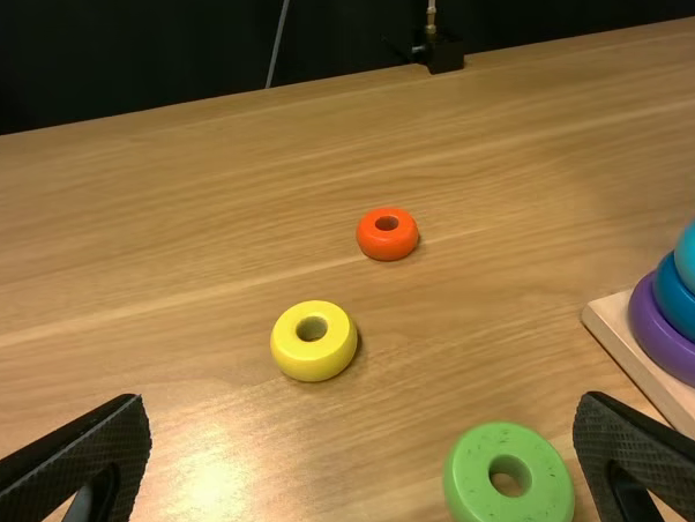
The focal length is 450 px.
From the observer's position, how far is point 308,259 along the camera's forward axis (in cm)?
32.6

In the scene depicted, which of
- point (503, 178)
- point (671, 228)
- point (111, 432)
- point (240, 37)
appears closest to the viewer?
point (111, 432)

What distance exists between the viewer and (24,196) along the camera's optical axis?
16.83 inches

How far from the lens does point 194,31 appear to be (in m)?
0.61

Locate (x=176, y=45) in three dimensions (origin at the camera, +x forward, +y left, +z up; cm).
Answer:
(61.8, 23.4, 29.5)

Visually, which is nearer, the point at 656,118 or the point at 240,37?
the point at 656,118

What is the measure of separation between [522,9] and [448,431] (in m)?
0.71

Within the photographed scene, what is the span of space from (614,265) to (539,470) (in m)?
0.17

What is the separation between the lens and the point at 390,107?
19.77 inches

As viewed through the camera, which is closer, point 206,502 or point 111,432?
point 111,432

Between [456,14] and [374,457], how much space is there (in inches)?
26.93

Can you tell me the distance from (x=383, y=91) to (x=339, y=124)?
0.314 feet

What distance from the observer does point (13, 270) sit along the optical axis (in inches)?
13.61

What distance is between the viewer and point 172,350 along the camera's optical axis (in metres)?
0.27

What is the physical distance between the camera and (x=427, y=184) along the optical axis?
1.261ft

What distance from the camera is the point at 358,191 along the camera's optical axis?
385 mm

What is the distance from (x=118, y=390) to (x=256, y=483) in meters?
0.10

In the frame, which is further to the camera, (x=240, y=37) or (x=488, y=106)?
(x=240, y=37)

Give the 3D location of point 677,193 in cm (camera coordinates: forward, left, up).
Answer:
(34.4, -25.7, 5.3)

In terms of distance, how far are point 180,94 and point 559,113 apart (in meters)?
0.51

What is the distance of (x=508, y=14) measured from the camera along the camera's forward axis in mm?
695

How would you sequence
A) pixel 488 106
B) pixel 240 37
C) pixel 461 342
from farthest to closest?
1. pixel 240 37
2. pixel 488 106
3. pixel 461 342

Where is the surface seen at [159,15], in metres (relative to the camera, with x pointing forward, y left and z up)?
(0.592, 0.246, 0.322)
